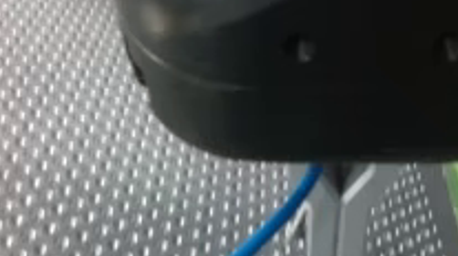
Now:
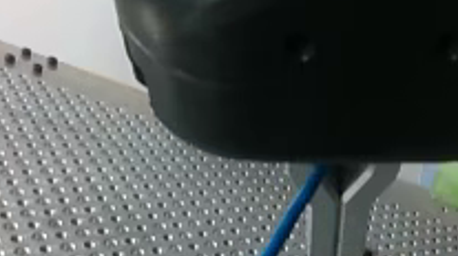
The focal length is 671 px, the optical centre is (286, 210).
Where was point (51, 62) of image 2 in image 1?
out of view
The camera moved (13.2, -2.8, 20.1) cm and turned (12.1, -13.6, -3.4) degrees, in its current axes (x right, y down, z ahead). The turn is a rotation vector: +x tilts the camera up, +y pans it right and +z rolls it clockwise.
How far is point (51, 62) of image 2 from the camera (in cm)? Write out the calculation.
Same point in image 1: out of view, so can't triangulate
Estimated depth ≈ 69.8 cm
